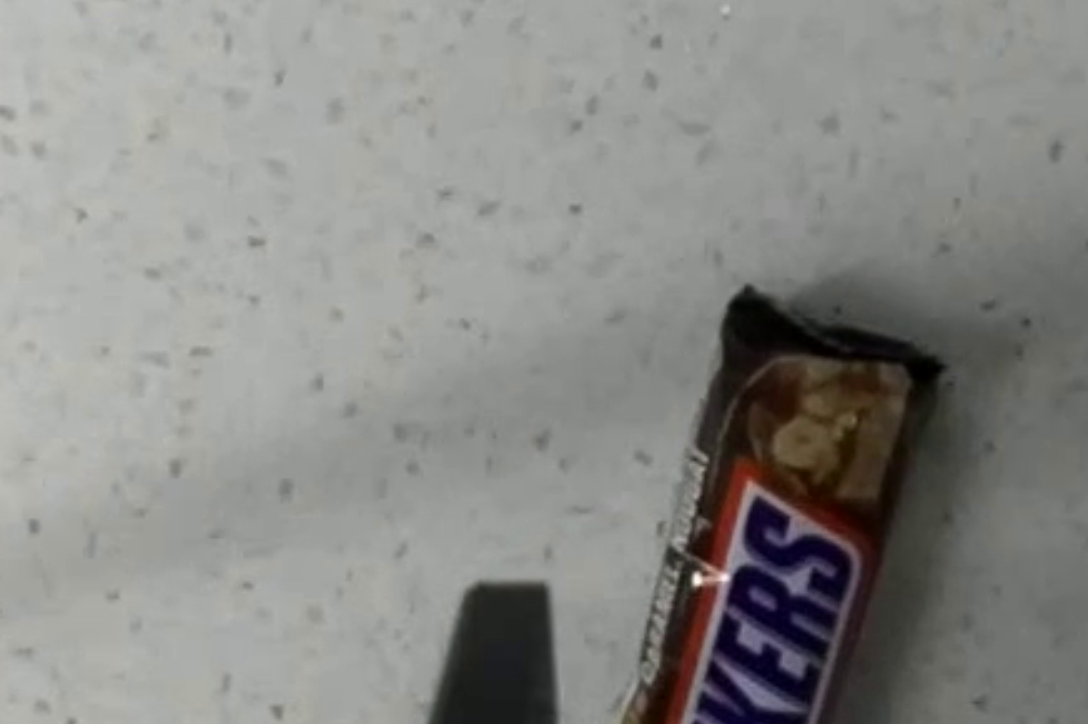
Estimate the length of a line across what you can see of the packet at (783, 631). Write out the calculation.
Actual span ≈ 3.1 cm
Endpoints: (657, 593), (854, 653)
Span in pixels = √((854 − 657)² + (653 − 593)²) = 206 px
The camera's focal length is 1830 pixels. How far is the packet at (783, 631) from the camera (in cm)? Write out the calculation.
Distance from the camera = focal length × actual span ÷ span in pixels = 1830 × 3.1 ÷ 206 = 27.5 cm
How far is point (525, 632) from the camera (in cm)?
14.8
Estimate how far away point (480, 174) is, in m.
0.272
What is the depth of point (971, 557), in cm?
29.4
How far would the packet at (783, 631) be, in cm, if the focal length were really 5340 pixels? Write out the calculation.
Distance from the camera = focal length × actual span ÷ span in pixels = 5340 × 3.1 ÷ 206 = 80.4 cm
